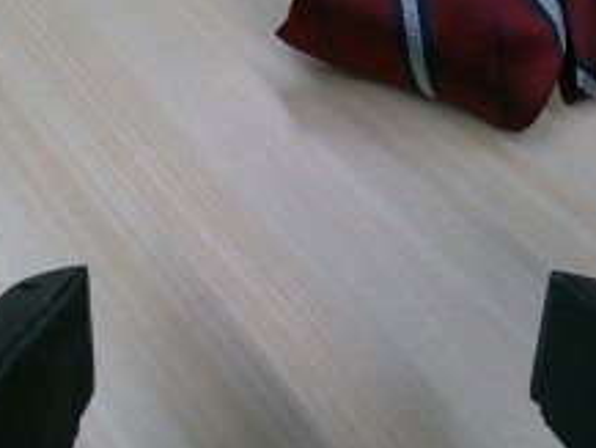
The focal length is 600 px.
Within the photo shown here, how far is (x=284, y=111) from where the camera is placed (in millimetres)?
160

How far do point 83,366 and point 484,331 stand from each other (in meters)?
0.091

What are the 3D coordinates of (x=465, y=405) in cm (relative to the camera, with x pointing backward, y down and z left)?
(-13.3, 4.0, -3.7)

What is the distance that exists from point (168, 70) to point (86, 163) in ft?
0.114

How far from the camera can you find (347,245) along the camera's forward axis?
0.147 metres

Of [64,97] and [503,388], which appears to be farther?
[64,97]

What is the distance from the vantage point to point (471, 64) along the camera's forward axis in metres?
0.143

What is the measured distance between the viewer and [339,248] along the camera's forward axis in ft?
0.480

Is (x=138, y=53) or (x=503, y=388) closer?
(x=503, y=388)

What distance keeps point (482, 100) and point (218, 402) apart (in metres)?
0.095

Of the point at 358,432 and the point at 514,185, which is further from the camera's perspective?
the point at 514,185

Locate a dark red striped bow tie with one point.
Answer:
(525,9)

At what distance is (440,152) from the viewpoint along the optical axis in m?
0.157

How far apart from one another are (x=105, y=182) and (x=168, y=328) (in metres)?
0.042

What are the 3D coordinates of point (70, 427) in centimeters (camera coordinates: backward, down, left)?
(-8.4, 3.0, 3.3)

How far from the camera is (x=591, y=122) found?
0.530 feet

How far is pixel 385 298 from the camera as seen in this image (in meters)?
0.142

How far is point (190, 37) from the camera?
169mm
